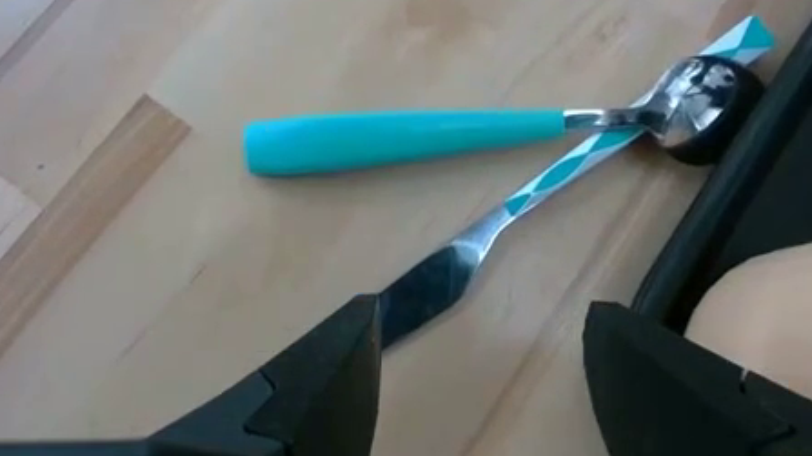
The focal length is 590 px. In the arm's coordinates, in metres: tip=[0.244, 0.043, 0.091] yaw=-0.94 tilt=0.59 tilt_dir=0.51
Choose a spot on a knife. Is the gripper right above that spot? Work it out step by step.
Knife: pixel (462, 257)
Where the gripper would land: (438, 338)
Offset right in the picture ≈ 0.009 m
Offset up in the picture ≈ 0.027 m
Picture right, in the arm's axes = (cos(yaw), sin(yaw)) = (cos(-0.94), sin(-0.94)) = (0.590, -0.808)
Picture up, in the arm's axes = (-sin(yaw), cos(yaw)) = (0.808, 0.590)
Move = offset right × picture right + offset up × picture up = 0.009 × (0.590, -0.808) + 0.027 × (0.808, 0.590) = (0.027, 0.009) m
Target = tip + move = (0.244, 0.043) + (0.027, 0.009) = (0.271, 0.052) m
Length of the move = √(0.027² + 0.009²) = 0.028 m
Lined up (within 0.02 m)? 0.028 ≥ 0.02, so no
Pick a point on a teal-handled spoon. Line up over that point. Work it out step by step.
Teal-handled spoon: pixel (409, 140)
Where the gripper would land: (438, 338)
Offset right in the picture ≈ -0.011 m
Offset up in the picture ≈ 0.066 m
Picture right, in the arm's axes = (cos(yaw), sin(yaw)) = (cos(-0.94), sin(-0.94)) = (0.590, -0.808)
Picture up, in the arm's axes = (-sin(yaw), cos(yaw)) = (0.808, 0.590)
Move = offset right × picture right + offset up × picture up = -0.011 × (0.590, -0.808) + 0.066 × (0.808, 0.590) = (0.047, 0.048) m
Target = tip + move = (0.244, 0.043) + (0.047, 0.048) = (0.291, 0.091) m
Length of the move = √(0.047² + 0.048²) = 0.067 m
Already lined up (within 0.02 m)? 0.067 ≥ 0.02, so no
